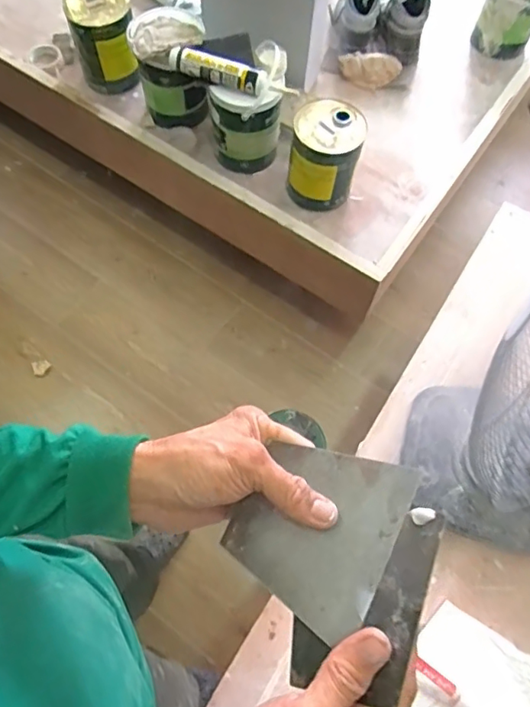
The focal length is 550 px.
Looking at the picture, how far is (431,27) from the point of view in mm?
1615

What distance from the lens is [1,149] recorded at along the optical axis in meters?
1.98

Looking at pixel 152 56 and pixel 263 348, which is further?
pixel 263 348

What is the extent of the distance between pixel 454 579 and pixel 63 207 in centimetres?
170.6

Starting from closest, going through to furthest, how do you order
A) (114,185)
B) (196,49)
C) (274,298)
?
(196,49)
(274,298)
(114,185)

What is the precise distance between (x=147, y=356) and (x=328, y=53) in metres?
1.02

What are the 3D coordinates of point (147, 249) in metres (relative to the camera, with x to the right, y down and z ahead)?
(-0.381, -0.338, 1.772)

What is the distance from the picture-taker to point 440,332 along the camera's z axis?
1.02m

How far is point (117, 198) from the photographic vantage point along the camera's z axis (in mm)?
1899

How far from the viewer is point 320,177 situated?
1.26 meters

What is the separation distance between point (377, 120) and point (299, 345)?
2.183 feet

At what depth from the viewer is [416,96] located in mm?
1506

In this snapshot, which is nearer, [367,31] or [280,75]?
[280,75]

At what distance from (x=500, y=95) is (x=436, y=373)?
949mm

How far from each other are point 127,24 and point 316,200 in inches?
25.83

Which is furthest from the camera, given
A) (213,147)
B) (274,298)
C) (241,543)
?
(274,298)

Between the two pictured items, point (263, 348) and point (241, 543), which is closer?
point (241, 543)

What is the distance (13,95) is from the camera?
1790mm

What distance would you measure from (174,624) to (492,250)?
45.55 inches

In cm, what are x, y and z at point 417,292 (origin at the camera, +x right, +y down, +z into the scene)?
(47.8, -19.0, 171.7)

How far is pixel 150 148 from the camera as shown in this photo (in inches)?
56.05

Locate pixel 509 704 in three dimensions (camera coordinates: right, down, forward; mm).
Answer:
(349, 501, 784)

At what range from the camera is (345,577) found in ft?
1.04
